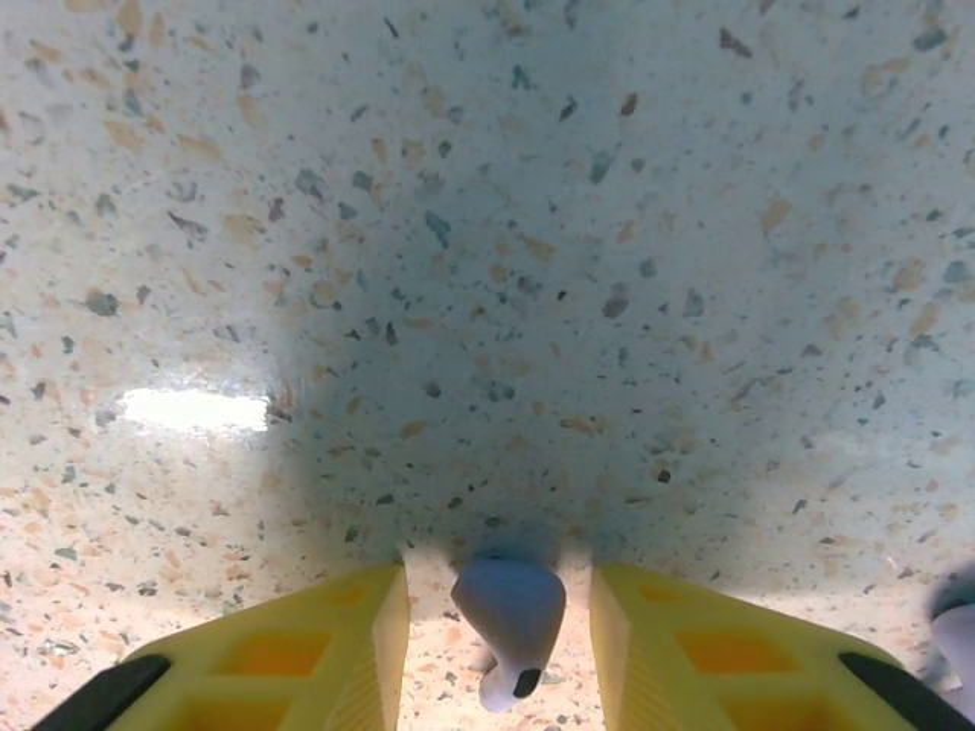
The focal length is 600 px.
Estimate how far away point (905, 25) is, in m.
0.06
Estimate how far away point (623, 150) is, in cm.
6.6
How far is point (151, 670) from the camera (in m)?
0.06
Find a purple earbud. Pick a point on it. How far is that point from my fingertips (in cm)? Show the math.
Where the fingertips would meet: at (498, 593), depth ≈ 9.3 cm
Purple earbud: at (511, 608), depth ≈ 8.2 cm
Ahead = object depth − fingertip depth = 8.2 − 9.3 = -1.1 cm
Right of the fingertips ≈ 0.2 cm
Down from the fingertips ≈ -0.2 cm
Total distance = √(ahead² + right² + down²) = √((-1.1)² + 0.2² + (-0.2)²) = 1.1 cm
